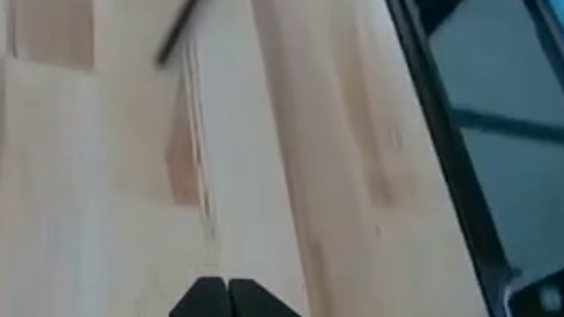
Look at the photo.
Tell me the distance between the camera and the spot at (83, 218).
(a) 10 in
(b) 18 in
=> a
What's the distance between the spot at (113, 208) and the spot at (186, 94)?
(a) 9 in
(b) 5 in
(c) 3 in
(d) 14 in
=> c
Seen from the camera, which is farther off, the spot at (444, 182) or the spot at (170, 83)?
(a) the spot at (170, 83)
(b) the spot at (444, 182)
=> b
From the camera, how far is the spot at (113, 208)?
(a) 5 in
(b) 3 in
(c) 1 in
(d) 10 in
=> d
What's the depth of the spot at (186, 94) in this frame?
(a) 25 in
(b) 6 in
(c) 51 in
(d) 13 in
=> d
Tell me the distance between the camera and the spot at (387, 311).
(a) 12 in
(b) 21 in
=> a
